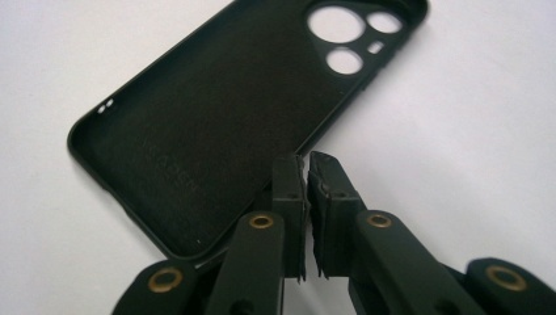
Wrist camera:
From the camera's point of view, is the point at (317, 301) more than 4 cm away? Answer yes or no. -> Yes.
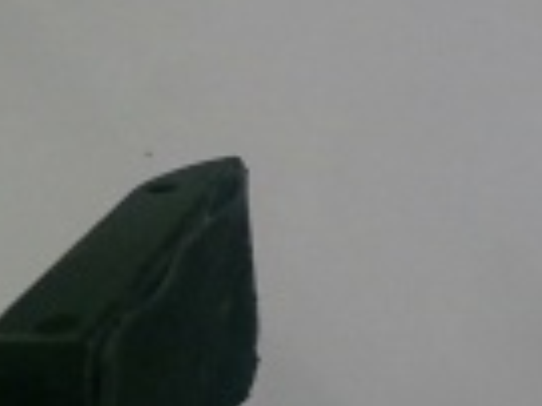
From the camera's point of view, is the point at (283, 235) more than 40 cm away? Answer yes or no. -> No.
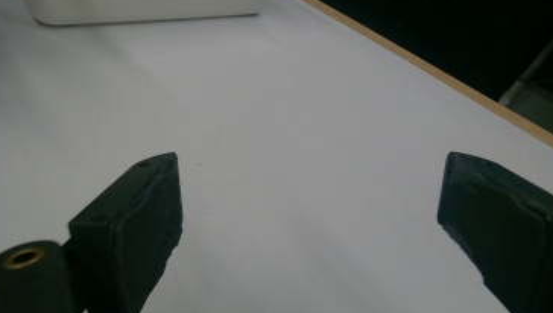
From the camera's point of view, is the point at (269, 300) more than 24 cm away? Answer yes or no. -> No.
